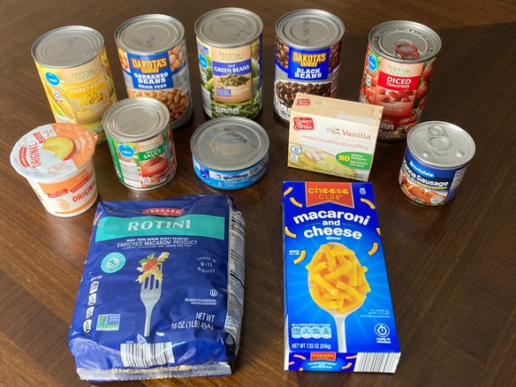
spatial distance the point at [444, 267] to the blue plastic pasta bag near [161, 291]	0.268 metres
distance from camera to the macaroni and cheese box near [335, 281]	0.721 metres
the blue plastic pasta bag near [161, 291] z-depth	0.707 metres
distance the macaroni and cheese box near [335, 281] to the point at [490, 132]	0.292 metres
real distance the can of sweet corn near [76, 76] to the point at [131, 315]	0.267 metres
